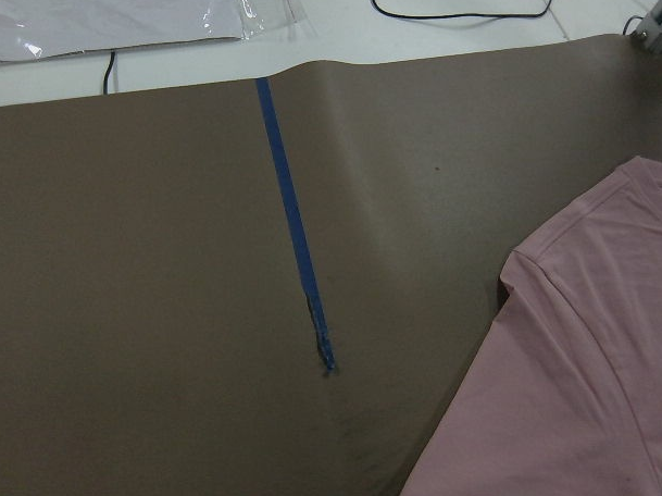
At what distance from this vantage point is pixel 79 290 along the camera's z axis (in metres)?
0.332

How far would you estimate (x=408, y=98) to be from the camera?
0.432 meters

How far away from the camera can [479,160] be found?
16.12 inches

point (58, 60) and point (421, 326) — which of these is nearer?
point (421, 326)

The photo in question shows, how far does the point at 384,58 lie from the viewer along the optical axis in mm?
600

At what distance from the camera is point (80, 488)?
28.1 cm

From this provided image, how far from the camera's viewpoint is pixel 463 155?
0.411 metres

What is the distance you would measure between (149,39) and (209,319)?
39.3 centimetres

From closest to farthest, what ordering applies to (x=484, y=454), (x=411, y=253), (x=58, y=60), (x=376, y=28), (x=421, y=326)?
(x=484, y=454)
(x=421, y=326)
(x=411, y=253)
(x=58, y=60)
(x=376, y=28)

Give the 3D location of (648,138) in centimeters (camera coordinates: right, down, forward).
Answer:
(27.4, -9.5, 43.8)

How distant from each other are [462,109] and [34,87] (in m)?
0.439

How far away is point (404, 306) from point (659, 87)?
0.337 meters

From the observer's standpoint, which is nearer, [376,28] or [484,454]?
[484,454]

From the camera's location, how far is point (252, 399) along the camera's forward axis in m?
0.310

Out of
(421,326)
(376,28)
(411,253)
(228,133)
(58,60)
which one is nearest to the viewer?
(421,326)

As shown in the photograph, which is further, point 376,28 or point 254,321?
point 376,28

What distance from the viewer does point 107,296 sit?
0.331m

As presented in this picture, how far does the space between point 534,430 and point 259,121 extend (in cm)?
29.8

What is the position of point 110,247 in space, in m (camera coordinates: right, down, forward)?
(-0.152, 0.000, 0.347)

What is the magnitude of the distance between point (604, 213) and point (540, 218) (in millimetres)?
53

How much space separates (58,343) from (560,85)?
1.486 ft

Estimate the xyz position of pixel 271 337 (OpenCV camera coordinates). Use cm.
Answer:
(-3.9, 5.8, 32.8)

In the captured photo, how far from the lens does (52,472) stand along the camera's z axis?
283mm
